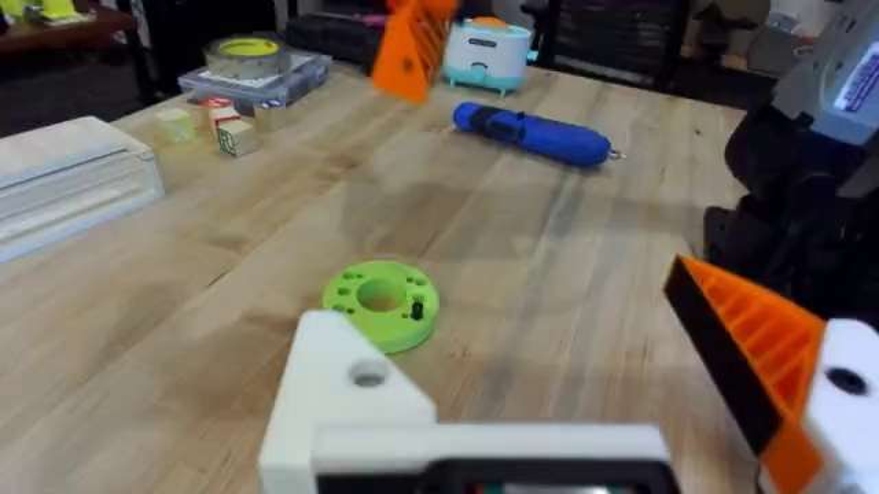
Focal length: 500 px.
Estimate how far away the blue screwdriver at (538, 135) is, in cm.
58.6
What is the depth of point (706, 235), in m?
0.511
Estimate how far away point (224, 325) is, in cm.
37.1
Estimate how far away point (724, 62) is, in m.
1.562
